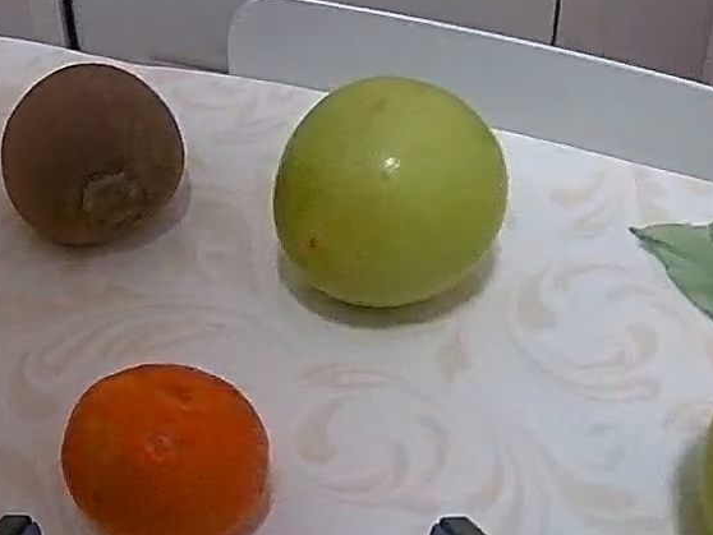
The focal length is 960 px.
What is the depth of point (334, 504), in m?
0.190
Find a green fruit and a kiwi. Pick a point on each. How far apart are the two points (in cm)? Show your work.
Green fruit: at (390, 190), depth ~ 20.3 cm
Kiwi: at (91, 144), depth ~ 23.8 cm
Gap in the image plane ~ 7.2 cm
Depth gap = 23.8 - 20.3 = 3.5 cm
Total distance = sqrt(gap in the image plane**2 + depth gap**2) = sqrt(7.2**2 + 3.5**2) = 8.0 cm
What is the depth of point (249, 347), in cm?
22.5
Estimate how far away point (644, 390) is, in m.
0.207
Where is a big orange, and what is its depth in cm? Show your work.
Pixel: (162, 450)
Opposite edges: (61, 460), (268, 460)
Apparent size = 268 - 61 = 207 px
Physical size ~ 3.9 cm
Distance from the camera = focal length * physical size / apparent size = 960 * 3.9 / 207 = 18.1 cm
